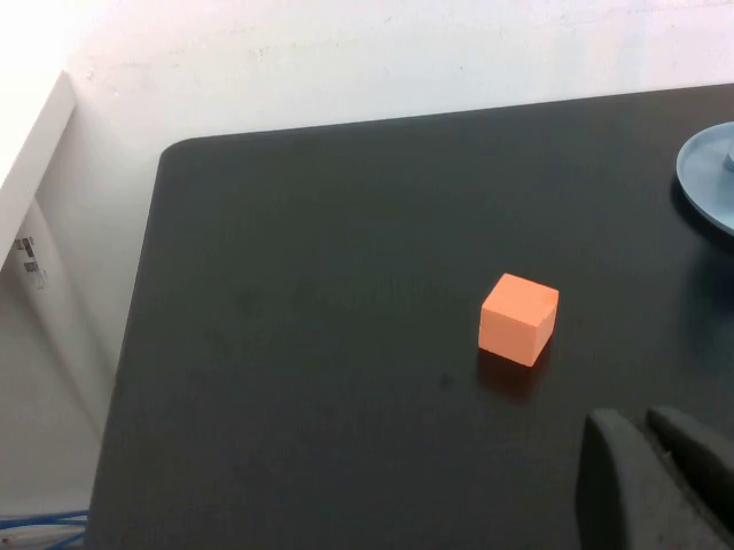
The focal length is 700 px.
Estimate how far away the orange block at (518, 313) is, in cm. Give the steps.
Actual span ≈ 5.2 cm
Opposite edges: (503, 357), (530, 281)
Span in pixels = √((530 − 503)² + (357 − 281)²) = 81 px
Distance = focal length × actual span / span in pixels = 700 × 5.2 / 81 = 44.9 cm
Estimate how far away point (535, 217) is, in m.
0.56
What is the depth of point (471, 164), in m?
0.62
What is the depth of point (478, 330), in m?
0.46
